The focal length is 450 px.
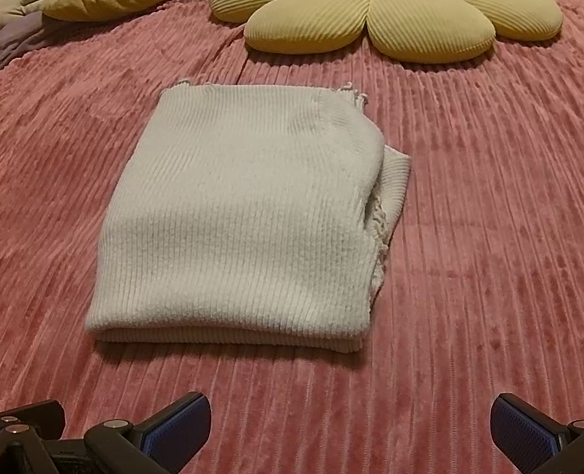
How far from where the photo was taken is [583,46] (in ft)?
1.644

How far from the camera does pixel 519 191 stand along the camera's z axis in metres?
0.346

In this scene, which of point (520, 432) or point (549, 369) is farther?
point (549, 369)

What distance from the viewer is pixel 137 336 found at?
287 mm

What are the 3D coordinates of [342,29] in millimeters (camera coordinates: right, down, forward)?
(55, -258, 513)

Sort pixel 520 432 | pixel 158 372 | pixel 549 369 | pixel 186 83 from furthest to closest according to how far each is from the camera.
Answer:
pixel 186 83, pixel 158 372, pixel 549 369, pixel 520 432

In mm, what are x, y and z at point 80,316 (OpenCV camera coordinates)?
(-164, 56, 316)

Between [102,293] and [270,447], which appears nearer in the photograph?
[270,447]

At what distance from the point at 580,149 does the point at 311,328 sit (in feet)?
1.045

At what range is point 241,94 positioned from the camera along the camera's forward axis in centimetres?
42.4

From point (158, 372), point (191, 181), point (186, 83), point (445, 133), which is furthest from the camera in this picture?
point (186, 83)

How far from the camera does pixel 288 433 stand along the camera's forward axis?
24.4cm

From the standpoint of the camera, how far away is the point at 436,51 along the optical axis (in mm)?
470

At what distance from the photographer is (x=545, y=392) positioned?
0.758 feet

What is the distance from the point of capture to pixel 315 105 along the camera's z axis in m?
0.393

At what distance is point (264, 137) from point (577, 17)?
616 millimetres

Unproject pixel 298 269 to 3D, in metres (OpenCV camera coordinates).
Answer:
(0.004, 0.020, 0.281)

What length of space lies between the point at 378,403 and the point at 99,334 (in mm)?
193

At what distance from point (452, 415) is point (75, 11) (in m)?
0.890

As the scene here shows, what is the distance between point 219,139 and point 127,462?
13.20 inches

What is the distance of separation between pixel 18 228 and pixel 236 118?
0.261 meters

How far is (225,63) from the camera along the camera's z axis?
21.96 inches

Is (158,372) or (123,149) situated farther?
(123,149)
